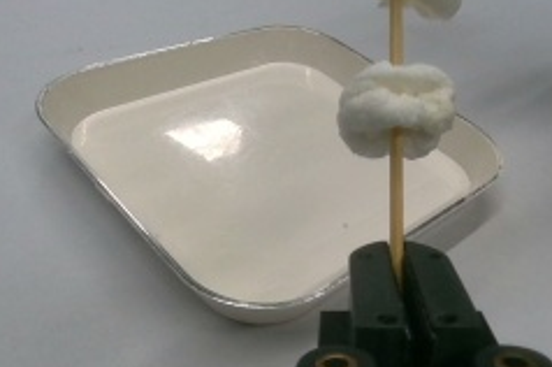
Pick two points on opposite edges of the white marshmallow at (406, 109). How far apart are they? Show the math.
True size ≈ 2.0 cm
Opposite edges: (339, 109), (453, 109)
Apparent size = 453 − 339 = 114 px
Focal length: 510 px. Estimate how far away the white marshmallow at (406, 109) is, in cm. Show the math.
Distance from the camera = focal length × true size / apparent size = 510 × 2.0 / 114 = 8.9 cm
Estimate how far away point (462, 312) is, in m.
0.079
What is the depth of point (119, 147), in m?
0.206
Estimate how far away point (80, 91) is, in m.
0.209
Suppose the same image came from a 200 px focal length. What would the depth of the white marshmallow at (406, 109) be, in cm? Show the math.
Distance from the camera = focal length × true size / apparent size = 200 × 2.0 / 114 = 3.5 cm
